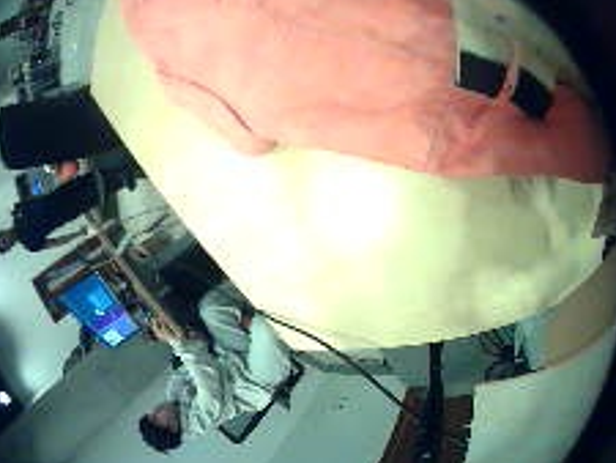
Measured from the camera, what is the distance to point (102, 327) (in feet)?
3.371

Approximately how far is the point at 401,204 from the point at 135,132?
16.44 inches

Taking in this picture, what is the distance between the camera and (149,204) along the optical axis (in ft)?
6.514

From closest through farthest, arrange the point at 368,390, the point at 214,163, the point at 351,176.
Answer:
the point at 351,176, the point at 214,163, the point at 368,390

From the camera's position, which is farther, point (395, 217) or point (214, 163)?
point (214, 163)

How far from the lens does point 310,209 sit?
20.6 cm

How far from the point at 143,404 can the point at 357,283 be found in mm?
2677

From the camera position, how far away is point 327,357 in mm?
1788

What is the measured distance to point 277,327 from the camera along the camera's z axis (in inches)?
14.09

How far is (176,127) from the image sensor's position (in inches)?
8.71

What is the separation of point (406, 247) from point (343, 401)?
184.5 cm

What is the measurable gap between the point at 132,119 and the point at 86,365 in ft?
8.497

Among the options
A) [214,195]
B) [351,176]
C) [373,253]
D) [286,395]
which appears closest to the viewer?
[351,176]

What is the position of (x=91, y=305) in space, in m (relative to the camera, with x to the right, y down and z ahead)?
(-1.615, 0.544, 0.929)

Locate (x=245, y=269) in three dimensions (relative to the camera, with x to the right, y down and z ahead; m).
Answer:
(-0.099, 0.061, 0.312)

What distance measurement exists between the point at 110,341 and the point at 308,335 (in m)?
2.141

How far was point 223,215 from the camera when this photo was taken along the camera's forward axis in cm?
26.9

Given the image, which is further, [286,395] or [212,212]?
[286,395]

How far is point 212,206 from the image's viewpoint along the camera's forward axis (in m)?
0.271

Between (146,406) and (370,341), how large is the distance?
2617mm

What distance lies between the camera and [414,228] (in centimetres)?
17.0

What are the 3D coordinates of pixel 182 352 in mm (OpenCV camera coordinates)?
(-618, 619, 799)

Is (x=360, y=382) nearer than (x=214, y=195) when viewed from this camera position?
No
